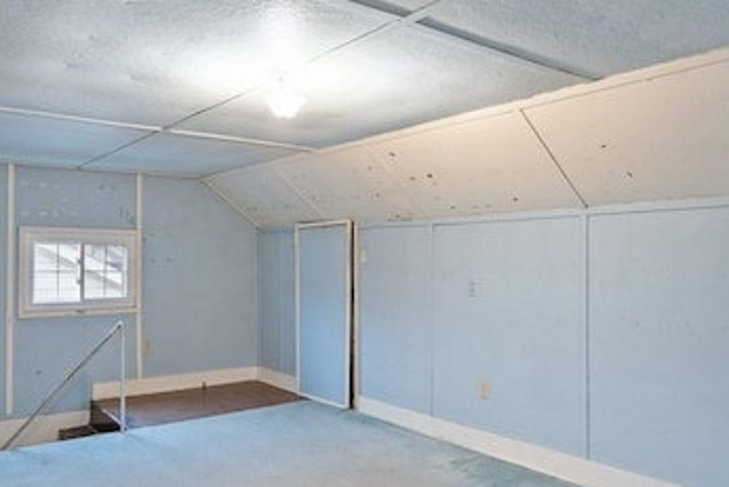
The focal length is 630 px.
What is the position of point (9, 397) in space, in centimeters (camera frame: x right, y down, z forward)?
(-295, 128, 516)

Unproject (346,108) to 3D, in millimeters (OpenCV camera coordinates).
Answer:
(-95, -717, 3378)

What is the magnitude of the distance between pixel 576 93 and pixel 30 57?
2.36 m

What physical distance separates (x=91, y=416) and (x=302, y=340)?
6.49 ft

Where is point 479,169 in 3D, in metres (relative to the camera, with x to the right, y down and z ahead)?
(0.71, -0.45, 3.89)

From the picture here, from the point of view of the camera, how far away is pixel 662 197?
10.9 feet

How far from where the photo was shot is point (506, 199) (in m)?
4.03

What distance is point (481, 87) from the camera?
2961 millimetres

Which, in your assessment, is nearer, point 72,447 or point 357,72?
point 357,72

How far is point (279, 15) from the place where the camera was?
2127 mm

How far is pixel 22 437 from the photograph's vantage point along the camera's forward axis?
17.2 ft

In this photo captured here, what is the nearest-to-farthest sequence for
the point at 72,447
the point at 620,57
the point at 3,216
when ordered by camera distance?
the point at 620,57 < the point at 72,447 < the point at 3,216

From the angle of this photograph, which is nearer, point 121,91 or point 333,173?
point 121,91

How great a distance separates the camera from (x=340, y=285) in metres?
5.57

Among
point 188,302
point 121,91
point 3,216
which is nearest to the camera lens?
point 121,91

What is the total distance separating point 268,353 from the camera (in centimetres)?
655

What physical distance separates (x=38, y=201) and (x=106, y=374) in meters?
1.64

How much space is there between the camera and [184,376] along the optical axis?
243 inches

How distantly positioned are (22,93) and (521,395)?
334 centimetres

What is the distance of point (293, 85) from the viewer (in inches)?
115

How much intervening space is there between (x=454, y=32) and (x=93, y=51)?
139 cm

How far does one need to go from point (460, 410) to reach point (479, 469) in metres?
0.59

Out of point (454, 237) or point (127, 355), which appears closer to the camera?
point (454, 237)
